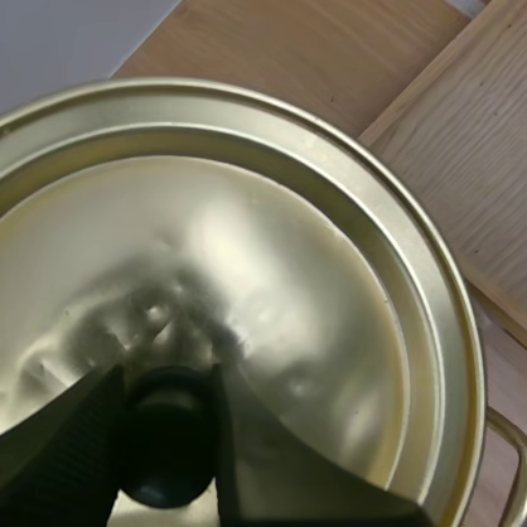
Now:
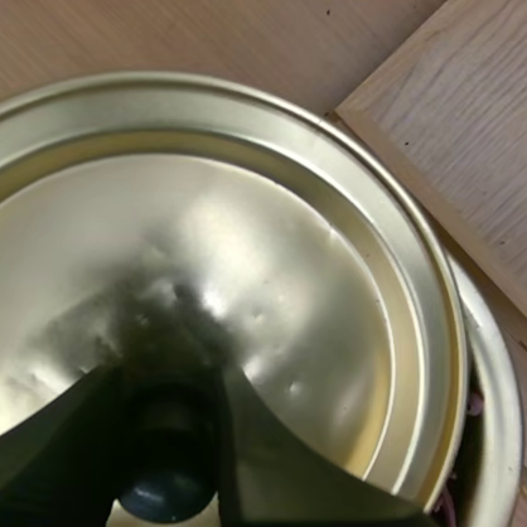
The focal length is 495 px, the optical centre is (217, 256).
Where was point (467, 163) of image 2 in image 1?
[442, 193]
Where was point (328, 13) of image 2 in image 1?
[333, 98]
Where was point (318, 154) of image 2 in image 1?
moved
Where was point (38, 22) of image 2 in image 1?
hidden
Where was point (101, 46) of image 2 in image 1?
hidden
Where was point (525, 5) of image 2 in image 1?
[475, 80]
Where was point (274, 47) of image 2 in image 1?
hidden
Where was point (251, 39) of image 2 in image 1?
hidden
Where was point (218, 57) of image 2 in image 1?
hidden
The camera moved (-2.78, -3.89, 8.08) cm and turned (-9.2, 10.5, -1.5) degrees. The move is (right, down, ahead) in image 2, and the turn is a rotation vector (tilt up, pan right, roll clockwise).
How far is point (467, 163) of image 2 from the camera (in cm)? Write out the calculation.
Same point in image 1: (442, 193)
Lens distortion: small
Without the rotation = (442, 193) rotated by (9.2, -10.5, 1.5) degrees = (348, 121)
Shift in x = 348 - 467 = -119 px
Pixels from centre = 348 - 217 = 131 px
Depth = (focal length * move right - pixels from centre * move ahead) / shift = (495 * (-2.78) - 131 * 8.08) / (-119) = (-1376.1 - 1058.48) / (-119) = -2434.58 / (-119) = 20.5 cm
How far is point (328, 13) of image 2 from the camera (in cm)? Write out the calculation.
Same point in image 1: (333, 98)
Lens distortion: small
Without the rotation = (333, 98) rotated by (9.2, -10.5, 1.5) degrees = (250, 13)
Shift in x = 250 - 328 = -78 px
Pixels from centre = 250 - 217 = 33 px
Depth = (focal length * move right - pixels from centre * move ahead) / shift = (495 * (-2.78) - 33 * 8.08) / (-78) = (-1376.1 - 266.64) / (-78) = -1642.74 / (-78) = 21.1 cm
